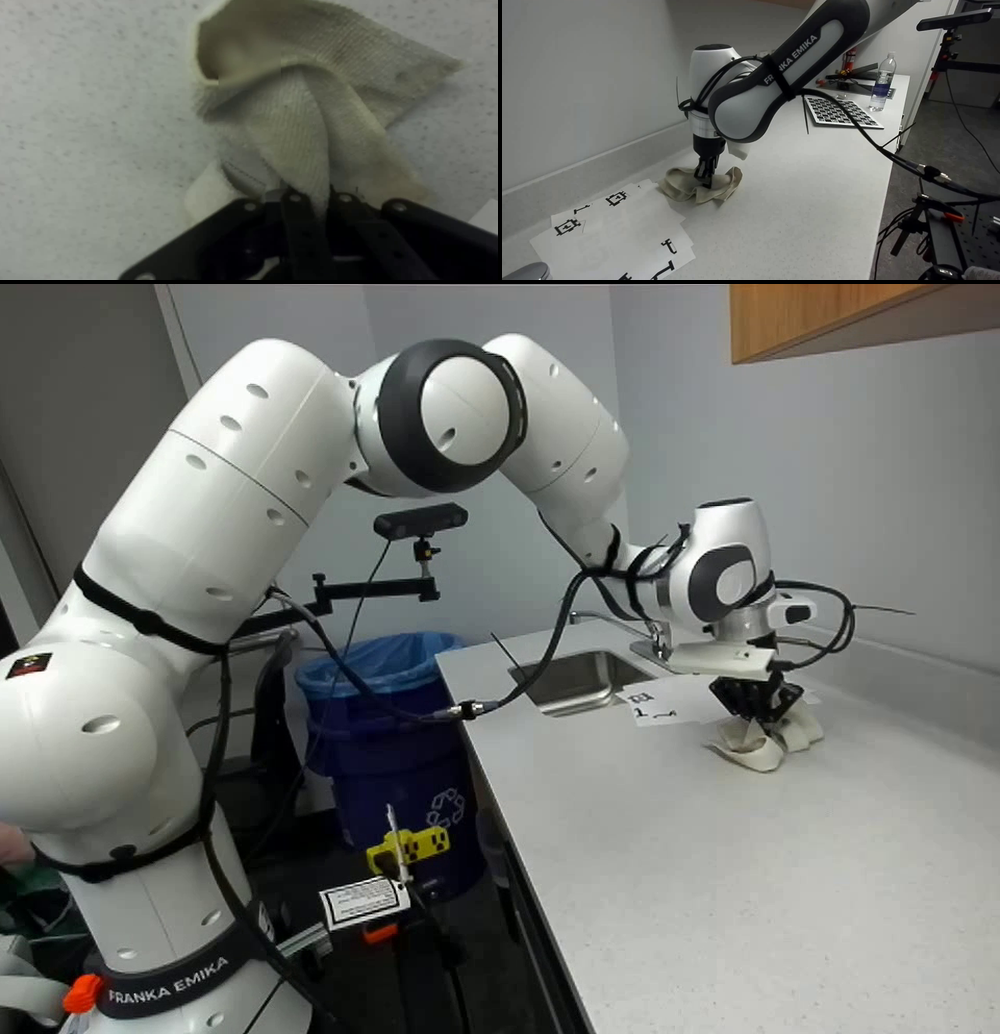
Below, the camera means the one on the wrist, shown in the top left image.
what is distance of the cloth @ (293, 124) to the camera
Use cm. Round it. 14
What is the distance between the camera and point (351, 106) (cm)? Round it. 16
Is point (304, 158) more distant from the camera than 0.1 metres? yes
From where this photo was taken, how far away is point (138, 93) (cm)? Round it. 16
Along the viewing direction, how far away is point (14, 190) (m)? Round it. 0.19
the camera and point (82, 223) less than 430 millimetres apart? yes
